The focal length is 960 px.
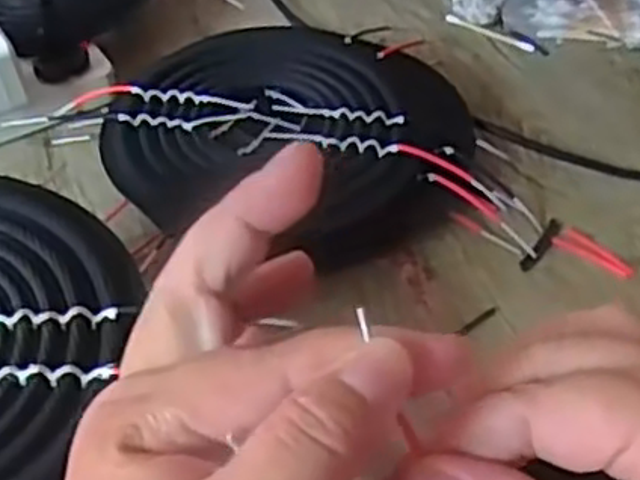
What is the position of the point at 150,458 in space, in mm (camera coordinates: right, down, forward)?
(-35, 45, 198)

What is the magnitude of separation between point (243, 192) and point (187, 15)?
20.06 inches

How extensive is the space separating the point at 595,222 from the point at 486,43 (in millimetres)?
185

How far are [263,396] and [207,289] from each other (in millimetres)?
34

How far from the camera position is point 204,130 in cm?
54.9

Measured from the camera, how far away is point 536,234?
1.810 ft

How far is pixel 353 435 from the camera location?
0.630 ft

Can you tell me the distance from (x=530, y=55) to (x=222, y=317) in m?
0.50

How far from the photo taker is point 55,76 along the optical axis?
1.990 feet

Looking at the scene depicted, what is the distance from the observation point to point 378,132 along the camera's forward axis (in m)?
0.55

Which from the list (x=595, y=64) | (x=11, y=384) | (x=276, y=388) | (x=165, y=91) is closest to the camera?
(x=276, y=388)

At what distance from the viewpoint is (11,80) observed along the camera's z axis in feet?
1.85

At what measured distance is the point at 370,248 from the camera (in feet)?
1.78

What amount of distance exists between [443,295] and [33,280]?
0.23 metres

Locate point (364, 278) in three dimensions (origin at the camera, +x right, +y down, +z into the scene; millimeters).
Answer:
(24, 21, 528)

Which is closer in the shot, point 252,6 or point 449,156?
point 449,156

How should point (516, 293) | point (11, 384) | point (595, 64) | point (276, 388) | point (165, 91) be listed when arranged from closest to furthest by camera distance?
point (276, 388) → point (11, 384) → point (516, 293) → point (165, 91) → point (595, 64)

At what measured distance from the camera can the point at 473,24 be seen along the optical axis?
2.275ft

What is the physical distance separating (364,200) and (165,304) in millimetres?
320

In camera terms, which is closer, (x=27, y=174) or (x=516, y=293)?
(x=516, y=293)

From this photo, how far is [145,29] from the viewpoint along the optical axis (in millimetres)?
699

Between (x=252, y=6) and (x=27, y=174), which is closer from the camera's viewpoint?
(x=27, y=174)

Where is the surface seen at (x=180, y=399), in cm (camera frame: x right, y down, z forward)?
(-3.0, 3.4, 20.5)
